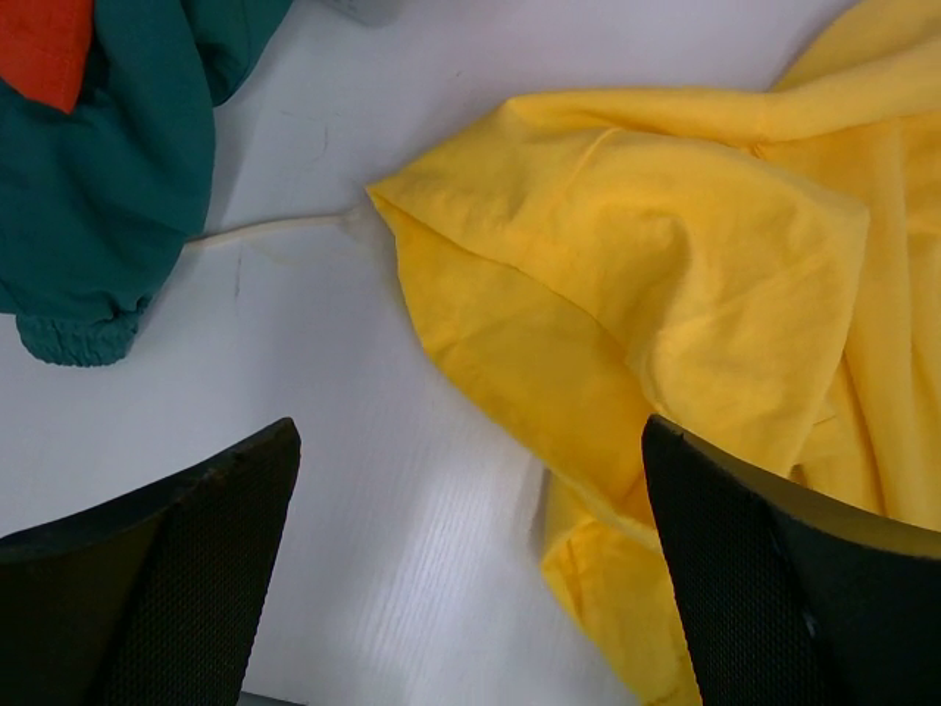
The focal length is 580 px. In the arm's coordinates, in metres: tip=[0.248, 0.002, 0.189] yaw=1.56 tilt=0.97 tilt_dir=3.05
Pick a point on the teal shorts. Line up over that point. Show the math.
Teal shorts: pixel (103, 177)
Spot straight below the gripper: (430, 410)
Gap right in the picture: about -0.145 m
Gap up in the picture: about 0.102 m
Picture right, in the arm's axes = (cos(yaw), sin(yaw)) = (cos(1.56), sin(1.56)) = (0.011, 1.000)
Picture up, in the arm's axes = (-sin(yaw), cos(yaw)) = (-1.000, 0.011)
Move = gap right * picture right + gap up * picture up = -0.145 * (0.011, 1.000) + 0.102 * (-1.000, 0.011) = (-0.104, -0.144) m
Goal = tip + move = (0.248, 0.002) + (-0.104, -0.144) = (0.144, -0.142) m
Distance to move = sqrt((-0.104)^2 + (-0.144)^2) = 0.178 m
Lined up before moving (within 0.02 m)? 0.178 >= 0.02, so no
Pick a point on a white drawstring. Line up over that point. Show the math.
White drawstring: pixel (302, 222)
Spot straight below the gripper: (430, 410)
Gap right in the picture: about -0.072 m
Gap up in the picture: about 0.104 m
Picture right, in the arm's axes = (cos(yaw), sin(yaw)) = (cos(1.56), sin(1.56)) = (0.011, 1.000)
Picture up, in the arm's axes = (-sin(yaw), cos(yaw)) = (-1.000, 0.011)
Move = gap right * picture right + gap up * picture up = -0.072 * (0.011, 1.000) + 0.104 * (-1.000, 0.011) = (-0.105, -0.071) m
Goal = tip + move = (0.248, 0.002) + (-0.105, -0.071) = (0.143, -0.069) m
Distance to move = sqrt((-0.105)^2 + (-0.071)^2) = 0.127 m
Lined up before moving (within 0.02 m)? 0.127 >= 0.02, so no
